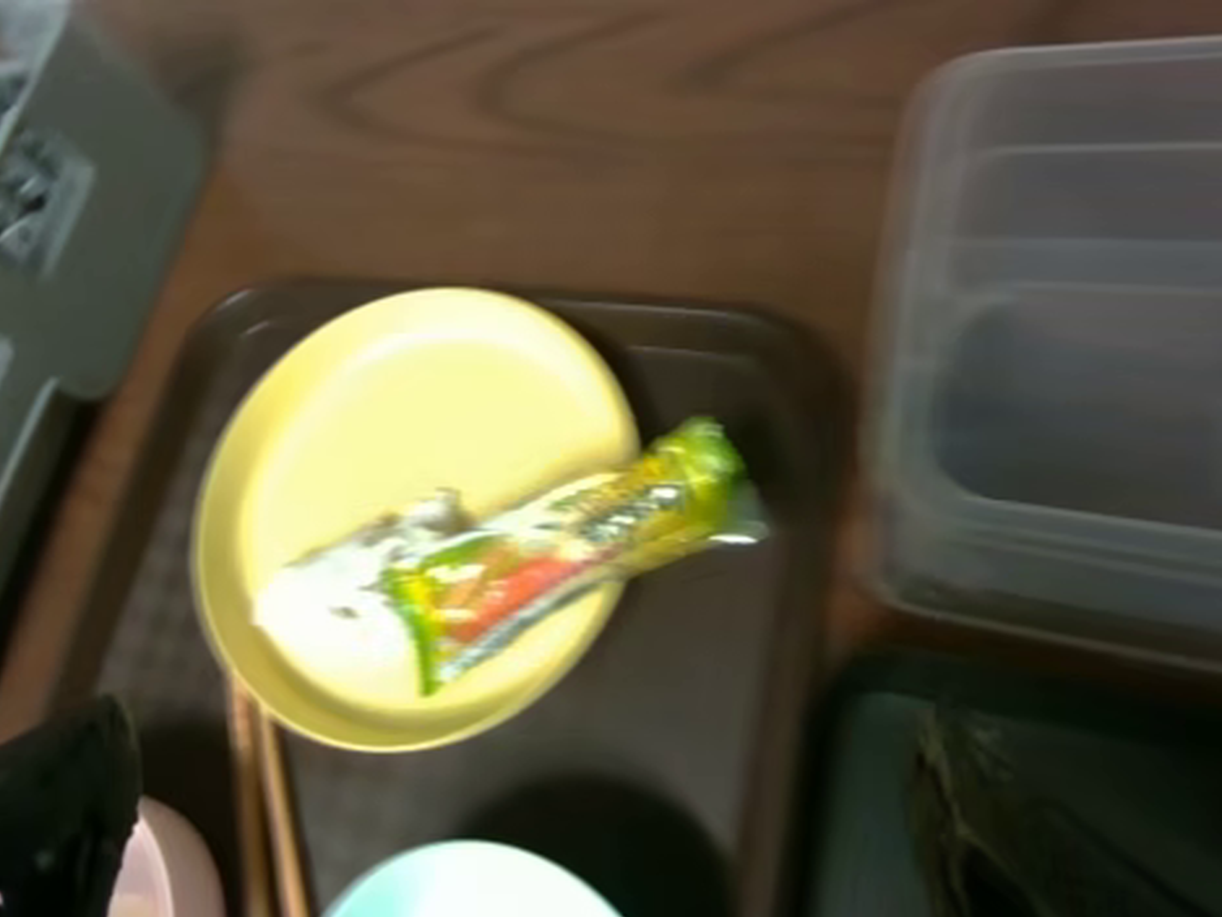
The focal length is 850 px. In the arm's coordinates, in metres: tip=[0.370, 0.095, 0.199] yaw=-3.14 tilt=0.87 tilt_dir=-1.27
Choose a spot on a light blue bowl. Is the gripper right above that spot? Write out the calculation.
Light blue bowl: at (462, 887)
Going straight down, the gripper lands at: (721, 800)
Error right in the image ≈ -0.082 m
Error up in the image ≈ -0.027 m
Image right, in the arm's axes = (cos(yaw), sin(yaw)) = (cos(-3.14), sin(-3.14)) = (-1.000, -0.002)
Image up, in the arm's axes = (-sin(yaw), cos(yaw)) = (0.002, -1.000)
Move = error right · image right + error up · image up = -0.082 · (-1.000, -0.002) + (-0.027) · (0.002, -1.000) = (0.082, 0.027) m
Goal = tip + move = (0.370, 0.095) + (0.082, 0.027) = (0.452, 0.122) m
Distance to move = √(0.082² + 0.027²) = 0.086 m
Lined up (within 0.02 m)? 0.086 ≥ 0.02, so no
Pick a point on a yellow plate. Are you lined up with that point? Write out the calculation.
Yellow plate: at (446, 392)
Going straight down, the gripper lands at: (721, 800)
Error right in the image ≈ -0.098 m
Error up in the image ≈ 0.159 m
Image right, in the arm's axes = (cos(yaw), sin(yaw)) = (cos(-3.14), sin(-3.14)) = (-1.000, -0.002)
Image up, in the arm's axes = (-sin(yaw), cos(yaw)) = (0.002, -1.000)
Move = error right · image right + error up · image up = -0.098 · (-1.000, -0.002) + 0.159 · (0.002, -1.000) = (0.098, -0.159) m
Goal = tip + move = (0.370, 0.095) + (0.098, -0.159) = (0.468, -0.064) m
Distance to move = √(0.098² + (-0.159)²) = 0.187 m
Lined up (within 0.02 m)? 0.187 ≥ 0.02, so no
